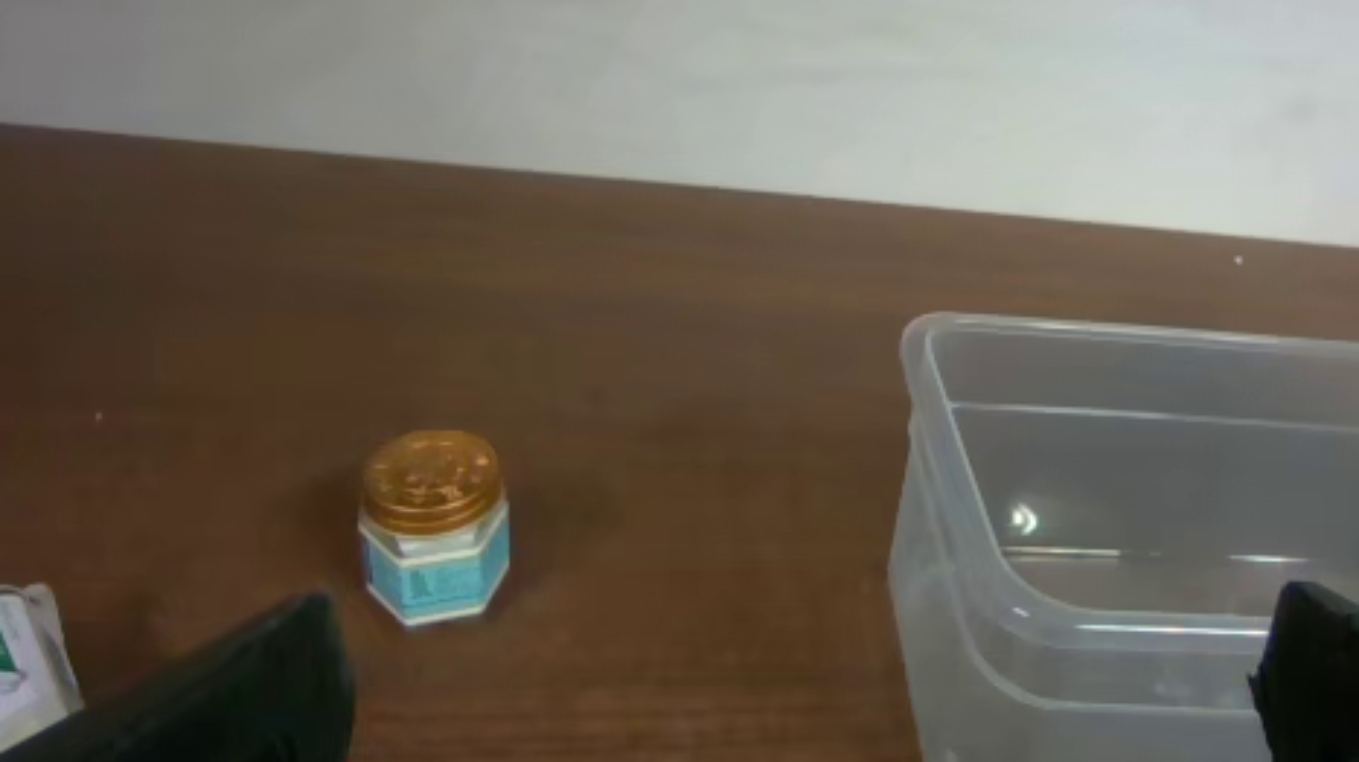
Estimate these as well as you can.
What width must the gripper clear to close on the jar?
roughly 4.2 cm
